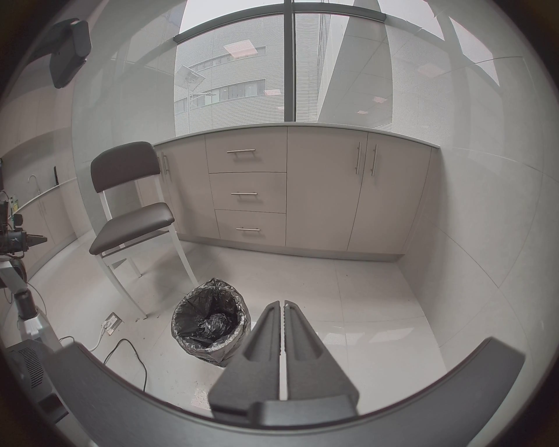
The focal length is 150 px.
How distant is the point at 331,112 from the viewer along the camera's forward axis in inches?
36.51

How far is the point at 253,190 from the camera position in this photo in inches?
31.13

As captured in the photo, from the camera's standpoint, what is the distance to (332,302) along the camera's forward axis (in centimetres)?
67.0

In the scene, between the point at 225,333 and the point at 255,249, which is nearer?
the point at 225,333

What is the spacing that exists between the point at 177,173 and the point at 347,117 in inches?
49.77

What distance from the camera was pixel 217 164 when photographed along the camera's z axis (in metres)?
0.75

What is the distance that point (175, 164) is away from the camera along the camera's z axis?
79.1 centimetres

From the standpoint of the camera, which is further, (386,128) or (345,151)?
(386,128)

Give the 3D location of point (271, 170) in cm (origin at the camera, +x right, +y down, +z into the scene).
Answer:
(-3.8, -26.6, 72.2)

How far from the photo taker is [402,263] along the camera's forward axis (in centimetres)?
80.2

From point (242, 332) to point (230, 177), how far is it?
0.72m

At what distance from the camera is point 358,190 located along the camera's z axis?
26.89 inches

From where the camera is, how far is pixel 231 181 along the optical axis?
2.583 ft

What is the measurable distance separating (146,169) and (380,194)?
1249 millimetres

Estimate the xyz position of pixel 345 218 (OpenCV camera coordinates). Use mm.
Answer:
(354, -24, 765)

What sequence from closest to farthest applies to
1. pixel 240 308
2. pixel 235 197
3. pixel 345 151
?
1. pixel 240 308
2. pixel 345 151
3. pixel 235 197

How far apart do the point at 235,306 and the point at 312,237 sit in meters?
0.56

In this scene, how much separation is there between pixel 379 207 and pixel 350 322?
0.58 meters

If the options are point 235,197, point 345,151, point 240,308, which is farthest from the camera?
point 235,197

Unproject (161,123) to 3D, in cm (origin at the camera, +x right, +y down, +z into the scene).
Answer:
(-110.4, -93.1, 100.9)

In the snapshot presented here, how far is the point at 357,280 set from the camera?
2.598ft

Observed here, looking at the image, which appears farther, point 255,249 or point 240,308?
point 255,249

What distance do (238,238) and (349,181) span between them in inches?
29.12
